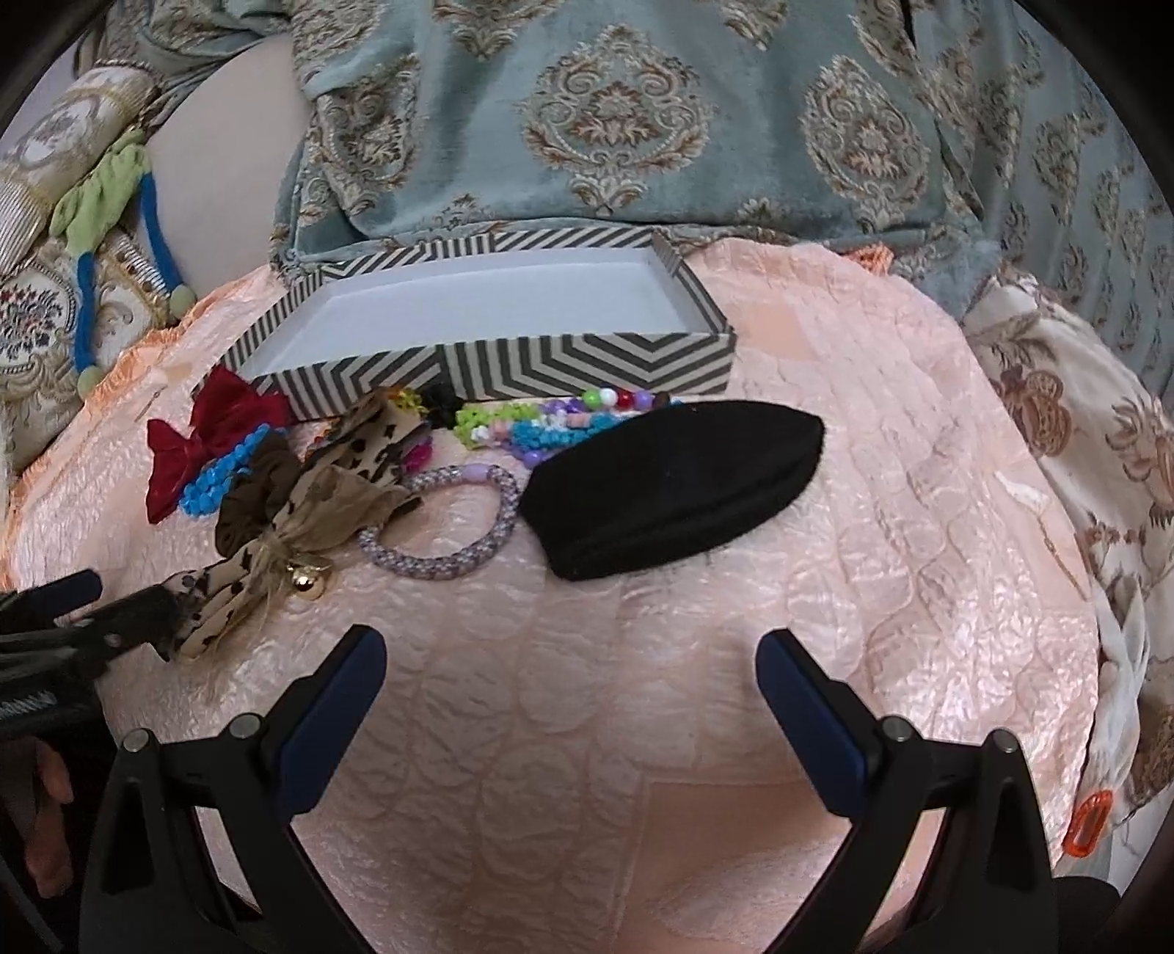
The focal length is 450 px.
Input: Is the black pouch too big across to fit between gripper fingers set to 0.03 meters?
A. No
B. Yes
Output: B. Yes
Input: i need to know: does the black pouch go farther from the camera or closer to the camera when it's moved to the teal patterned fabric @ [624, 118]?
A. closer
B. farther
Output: B. farther
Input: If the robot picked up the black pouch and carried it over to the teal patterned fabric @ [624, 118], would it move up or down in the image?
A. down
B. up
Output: B. up
